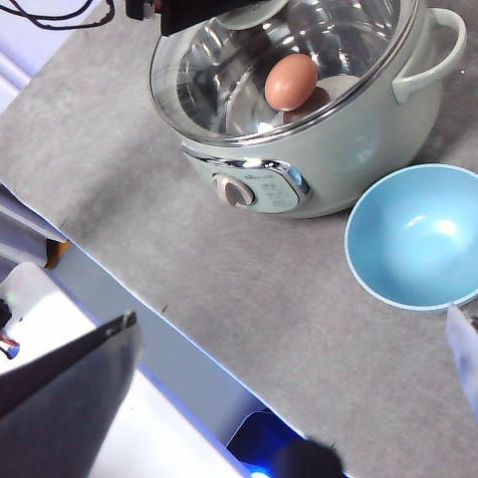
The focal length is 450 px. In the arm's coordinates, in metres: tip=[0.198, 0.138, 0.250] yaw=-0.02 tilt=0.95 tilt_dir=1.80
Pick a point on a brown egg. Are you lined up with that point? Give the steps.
Brown egg: at (292, 80)
Where the gripper would land if lowered vertically: (403, 435)
Offset right in the picture: about -0.057 m
Offset up in the picture: about 0.295 m
Picture right, in the arm's axes = (cos(yaw), sin(yaw)) = (cos(-0.02), sin(-0.02)) = (1.000, -0.020)
Picture up, in the arm's axes = (-sin(yaw), cos(yaw)) = (0.020, 1.000)
Move = offset right * picture right + offset up * picture up = -0.057 * (1.000, -0.020) + 0.295 * (0.020, 1.000) = (-0.051, 0.296) m
New position = tip + move = (0.198, 0.138) + (-0.051, 0.296) = (0.147, 0.434) m
Length of the move = sqrt((-0.051)^2 + 0.296^2) = 0.300 m
Lined up (within 0.02 m)? 0.300 >= 0.02, so no
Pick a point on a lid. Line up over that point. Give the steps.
Lid: at (212, 67)
Where the gripper would land if lowered vertically: (403, 435)
Offset right in the picture: about -0.140 m
Offset up in the picture: about 0.333 m
Picture right, in the arm's axes = (cos(yaw), sin(yaw)) = (cos(-0.02), sin(-0.02)) = (1.000, -0.020)
Picture up, in the arm's axes = (-sin(yaw), cos(yaw)) = (0.020, 1.000)
Move = offset right * picture right + offset up * picture up = -0.140 * (1.000, -0.020) + 0.333 * (0.020, 1.000) = (-0.133, 0.336) m
New position = tip + move = (0.198, 0.138) + (-0.133, 0.336) = (0.065, 0.474) m
Length of the move = sqrt((-0.133)^2 + 0.336^2) = 0.361 m
Lined up before moving (within 0.02 m)? 0.361 >= 0.02, so no
